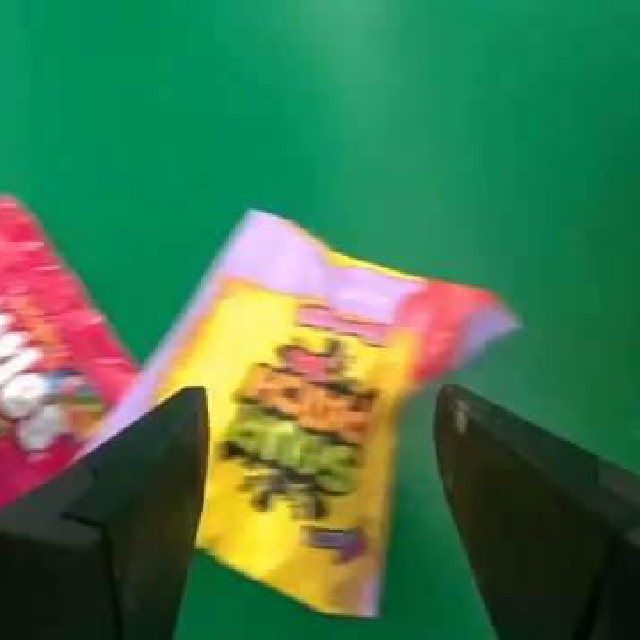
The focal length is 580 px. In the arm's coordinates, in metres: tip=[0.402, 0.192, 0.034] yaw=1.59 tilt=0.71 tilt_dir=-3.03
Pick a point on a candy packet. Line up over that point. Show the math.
Candy packet: at (313, 335)
Spot straight below the gripper: (326, 434)
Offset right in the picture ~ -0.003 m
Offset up in the picture ~ 0.024 m
Picture right, in the arm's axes = (cos(yaw), sin(yaw)) = (cos(1.59), sin(1.59)) = (-0.019, 1.000)
Picture up, in the arm's axes = (-sin(yaw), cos(yaw)) = (-1.000, -0.019)
Move = offset right * picture right + offset up * picture up = -0.003 * (-0.019, 1.000) + 0.024 * (-1.000, -0.019) = (-0.024, -0.003) m
New position = tip + move = (0.402, 0.192) + (-0.024, -0.003) = (0.378, 0.189) m
Distance to move = sqrt((-0.024)**2 + (-0.003)**2) = 0.024 m
Lined up before the move (within 0.02 m)? 0.024 >= 0.02, so no
